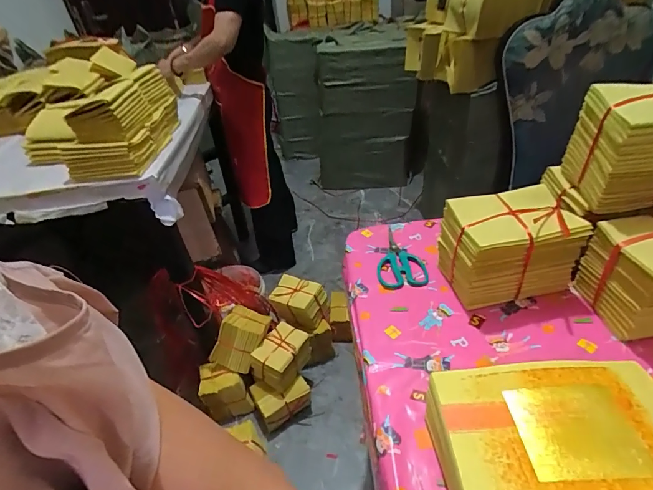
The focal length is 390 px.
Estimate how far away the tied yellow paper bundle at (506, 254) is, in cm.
59.5
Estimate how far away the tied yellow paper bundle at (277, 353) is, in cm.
126.8
